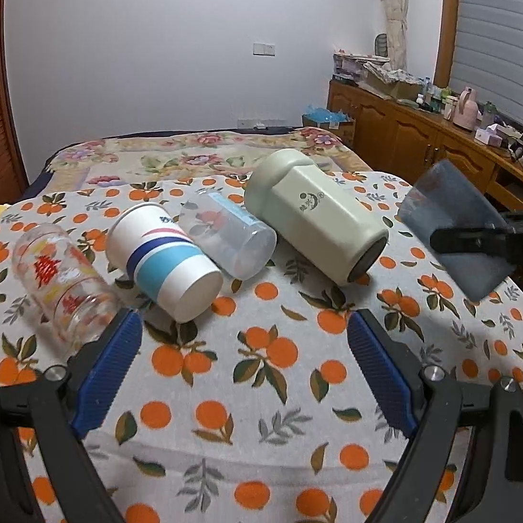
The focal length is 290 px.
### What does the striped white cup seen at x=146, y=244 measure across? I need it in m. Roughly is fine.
The striped white cup seen at x=146, y=244 is approximately 0.06 m in width.

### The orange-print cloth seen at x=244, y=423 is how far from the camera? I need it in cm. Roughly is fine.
The orange-print cloth seen at x=244, y=423 appears at a camera distance of 16 cm.

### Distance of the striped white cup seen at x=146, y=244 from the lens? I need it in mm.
In this image, the depth of the striped white cup seen at x=146, y=244 is roughly 212 mm.

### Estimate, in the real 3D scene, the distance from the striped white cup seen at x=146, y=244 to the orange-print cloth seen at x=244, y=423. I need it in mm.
The striped white cup seen at x=146, y=244 and the orange-print cloth seen at x=244, y=423 are 146 mm apart.

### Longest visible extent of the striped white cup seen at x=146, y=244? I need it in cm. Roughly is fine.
The actual length of the striped white cup seen at x=146, y=244 is close to 10 cm.

